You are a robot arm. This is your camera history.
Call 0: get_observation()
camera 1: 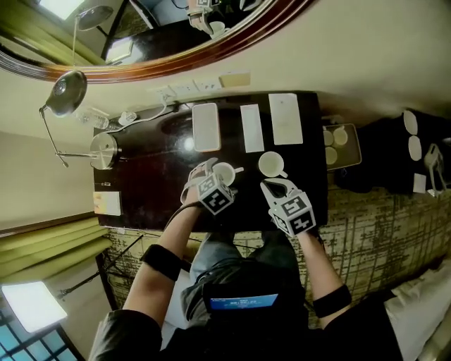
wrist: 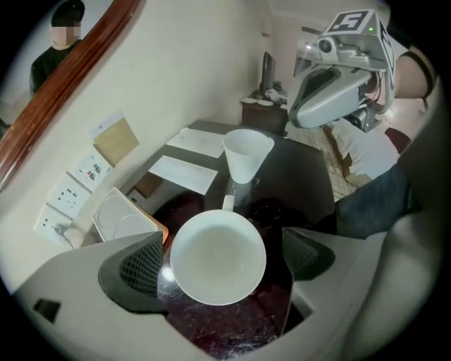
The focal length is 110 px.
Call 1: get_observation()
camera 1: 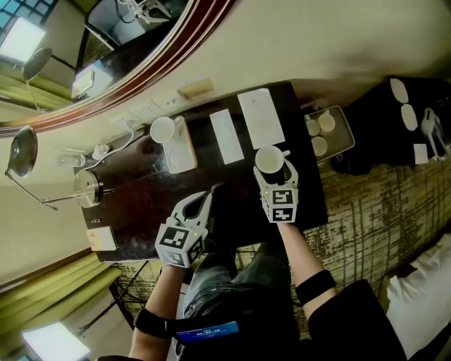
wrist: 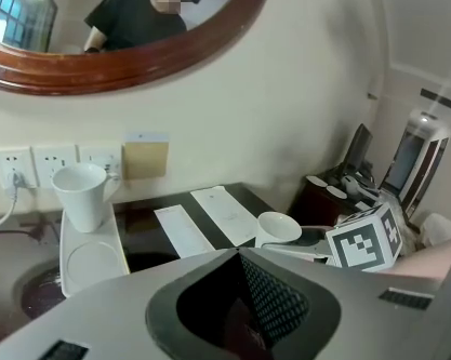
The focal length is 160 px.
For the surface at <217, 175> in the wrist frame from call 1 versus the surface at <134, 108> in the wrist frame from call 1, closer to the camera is the surface at <134, 108> in the wrist frame from call 1.
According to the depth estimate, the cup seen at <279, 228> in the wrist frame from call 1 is 0.317 m from the camera.
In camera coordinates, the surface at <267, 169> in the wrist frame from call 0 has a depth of 0.264 m.
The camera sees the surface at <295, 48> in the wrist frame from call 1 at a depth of 0.446 m.
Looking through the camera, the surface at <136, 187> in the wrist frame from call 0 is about 0.240 m away.
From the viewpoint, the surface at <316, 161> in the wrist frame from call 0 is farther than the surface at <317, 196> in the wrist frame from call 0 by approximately 0.069 m.
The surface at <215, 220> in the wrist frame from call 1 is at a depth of 0.406 m.
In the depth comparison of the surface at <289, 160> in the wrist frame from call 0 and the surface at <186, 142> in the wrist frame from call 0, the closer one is the surface at <289, 160> in the wrist frame from call 0.
